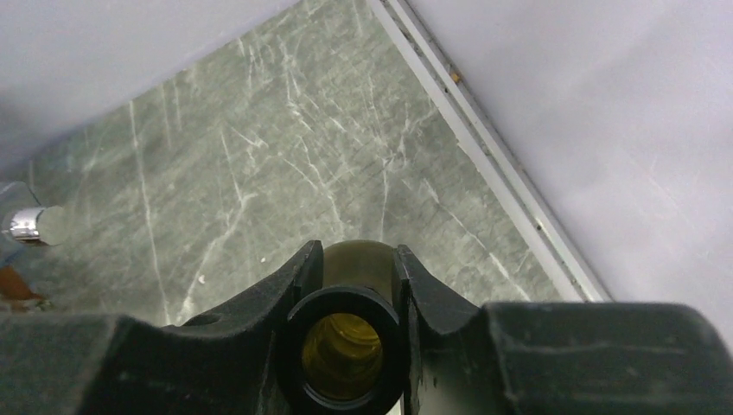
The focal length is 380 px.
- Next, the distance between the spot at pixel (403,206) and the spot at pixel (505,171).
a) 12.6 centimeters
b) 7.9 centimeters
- a
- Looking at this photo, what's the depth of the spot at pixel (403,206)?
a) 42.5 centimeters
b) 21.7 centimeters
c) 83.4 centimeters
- a
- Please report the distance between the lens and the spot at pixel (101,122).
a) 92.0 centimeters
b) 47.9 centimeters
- b
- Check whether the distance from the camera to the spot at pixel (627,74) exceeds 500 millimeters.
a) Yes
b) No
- b
